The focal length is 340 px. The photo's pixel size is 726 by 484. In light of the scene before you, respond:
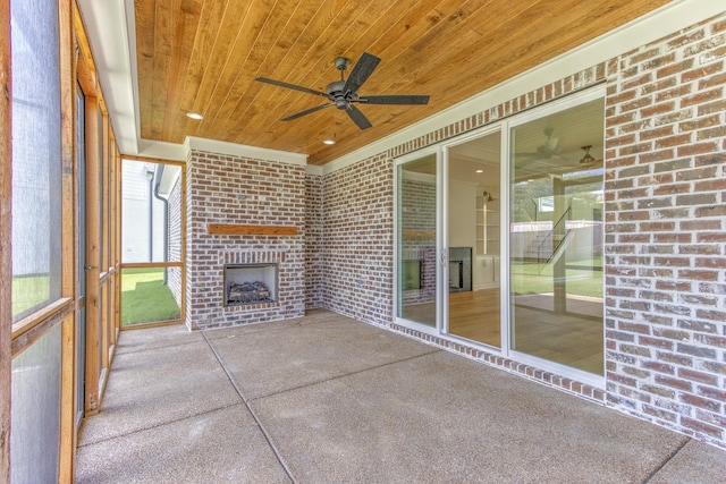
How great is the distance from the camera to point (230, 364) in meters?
3.39

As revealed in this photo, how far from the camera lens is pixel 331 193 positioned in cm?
616

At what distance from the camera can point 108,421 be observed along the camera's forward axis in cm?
233

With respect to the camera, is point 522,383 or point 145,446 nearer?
point 145,446

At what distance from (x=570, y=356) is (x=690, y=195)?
1.54 meters

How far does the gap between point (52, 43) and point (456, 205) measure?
5.41 m

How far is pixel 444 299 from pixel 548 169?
1805mm

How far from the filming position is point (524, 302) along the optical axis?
3.32 metres

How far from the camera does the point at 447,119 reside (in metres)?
3.88

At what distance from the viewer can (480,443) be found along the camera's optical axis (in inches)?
81.3

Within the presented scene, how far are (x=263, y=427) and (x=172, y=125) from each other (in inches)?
150

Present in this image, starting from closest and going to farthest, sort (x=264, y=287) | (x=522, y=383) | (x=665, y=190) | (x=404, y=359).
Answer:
(x=665, y=190)
(x=522, y=383)
(x=404, y=359)
(x=264, y=287)

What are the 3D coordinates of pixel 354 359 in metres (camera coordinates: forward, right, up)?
(3.51, -0.09, -1.21)

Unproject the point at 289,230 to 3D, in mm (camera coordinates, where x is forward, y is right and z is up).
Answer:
(5477, -1171, 182)

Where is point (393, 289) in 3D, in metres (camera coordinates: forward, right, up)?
(4.70, 0.41, -0.65)

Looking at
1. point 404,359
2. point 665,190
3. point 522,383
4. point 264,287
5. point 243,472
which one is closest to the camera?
point 243,472

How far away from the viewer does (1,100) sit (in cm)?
85

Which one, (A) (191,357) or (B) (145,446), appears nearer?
(B) (145,446)

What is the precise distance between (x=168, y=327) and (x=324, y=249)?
276 cm

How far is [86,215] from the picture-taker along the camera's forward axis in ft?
7.93

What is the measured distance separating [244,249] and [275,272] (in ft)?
2.01

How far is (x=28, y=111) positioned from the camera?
4.01 feet
